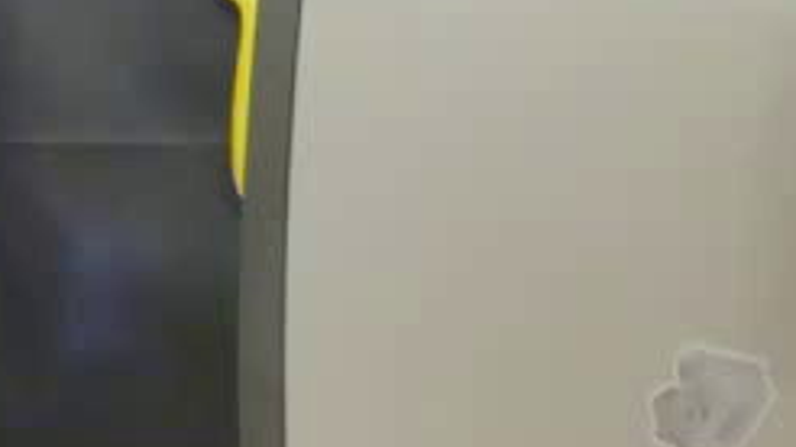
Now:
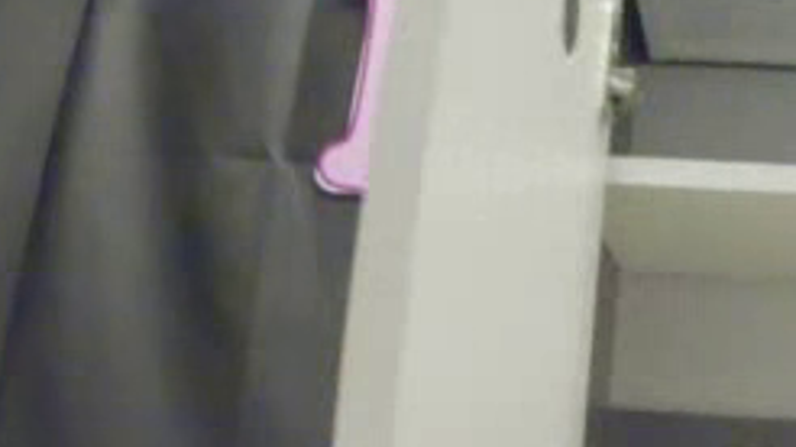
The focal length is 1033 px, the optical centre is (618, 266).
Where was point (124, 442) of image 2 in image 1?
out of view
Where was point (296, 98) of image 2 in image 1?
out of view
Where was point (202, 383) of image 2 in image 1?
out of view
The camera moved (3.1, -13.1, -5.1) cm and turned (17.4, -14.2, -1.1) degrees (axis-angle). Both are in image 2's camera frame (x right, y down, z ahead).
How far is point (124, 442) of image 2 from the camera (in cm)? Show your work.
Same point in image 1: out of view, so can't triangulate
Depth ≈ 89.8 cm
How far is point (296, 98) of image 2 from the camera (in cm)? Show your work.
Same point in image 1: out of view, so can't triangulate
Depth ≈ 100.6 cm
